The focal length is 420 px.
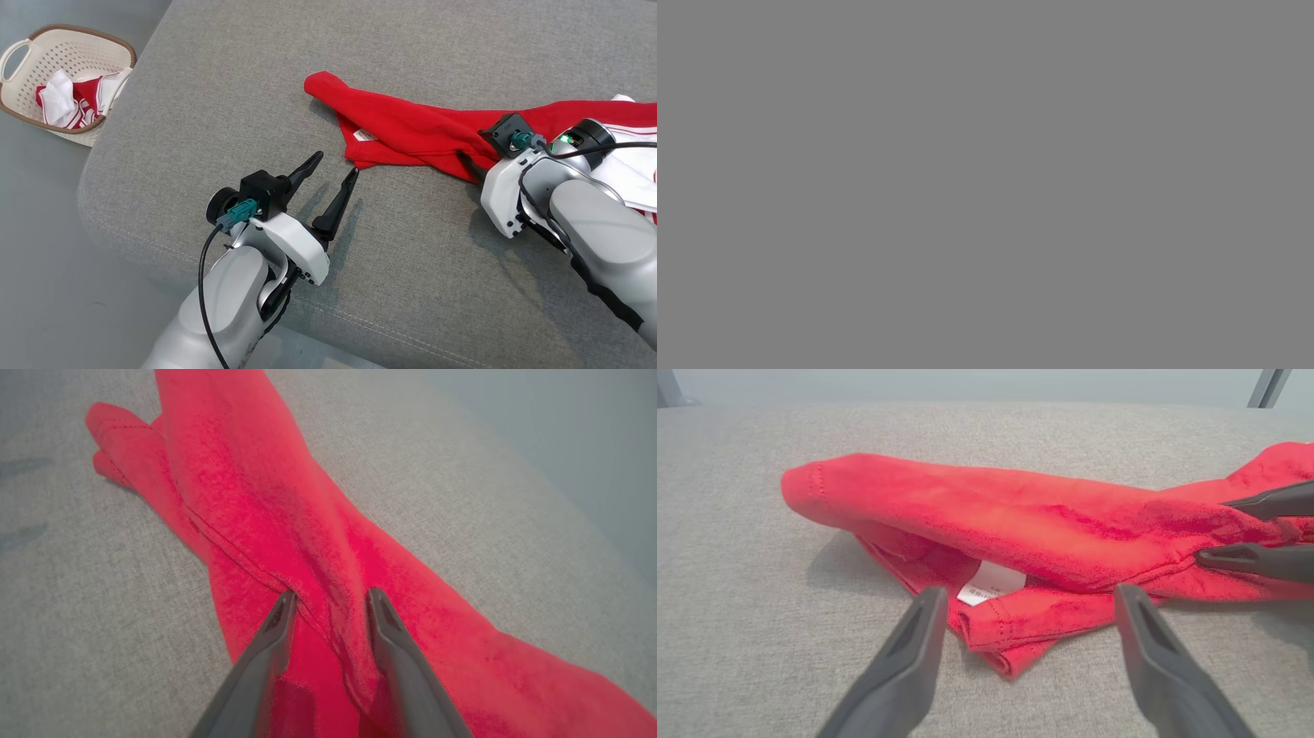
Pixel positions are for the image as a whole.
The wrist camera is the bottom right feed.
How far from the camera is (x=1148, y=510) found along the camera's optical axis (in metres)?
0.200

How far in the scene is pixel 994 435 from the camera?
338 mm

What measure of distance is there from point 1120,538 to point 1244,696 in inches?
3.48

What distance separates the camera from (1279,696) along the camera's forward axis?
175 millimetres

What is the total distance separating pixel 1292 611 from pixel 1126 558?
0.099 meters

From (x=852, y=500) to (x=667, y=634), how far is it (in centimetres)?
10.5

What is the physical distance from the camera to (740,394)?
2.094 ft

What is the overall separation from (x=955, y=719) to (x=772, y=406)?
31.4cm

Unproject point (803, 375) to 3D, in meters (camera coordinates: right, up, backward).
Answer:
(-0.257, 0.252, -0.623)

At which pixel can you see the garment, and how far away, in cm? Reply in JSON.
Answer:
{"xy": [1019, 516], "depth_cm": 18.8}

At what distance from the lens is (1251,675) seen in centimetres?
18.1

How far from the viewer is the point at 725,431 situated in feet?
1.101

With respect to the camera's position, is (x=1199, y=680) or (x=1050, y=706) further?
(x=1050, y=706)

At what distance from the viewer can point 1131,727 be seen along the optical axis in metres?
0.167

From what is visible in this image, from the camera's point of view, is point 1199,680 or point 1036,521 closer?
point 1199,680

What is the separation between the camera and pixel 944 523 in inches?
6.98

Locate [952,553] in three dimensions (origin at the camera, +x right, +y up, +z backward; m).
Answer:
(-0.016, 0.000, -0.215)

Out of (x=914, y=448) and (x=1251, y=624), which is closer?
(x=1251, y=624)
